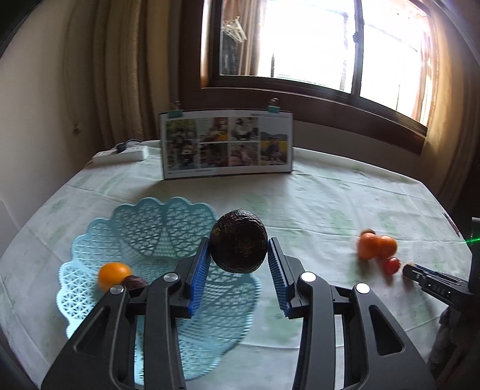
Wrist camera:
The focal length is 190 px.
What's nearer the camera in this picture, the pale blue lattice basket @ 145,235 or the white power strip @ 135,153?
The pale blue lattice basket
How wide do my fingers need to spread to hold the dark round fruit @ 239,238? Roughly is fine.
Approx. 4 cm
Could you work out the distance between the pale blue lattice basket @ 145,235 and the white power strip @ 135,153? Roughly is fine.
Approx. 33 cm
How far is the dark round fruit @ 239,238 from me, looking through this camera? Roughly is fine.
Approx. 11 cm
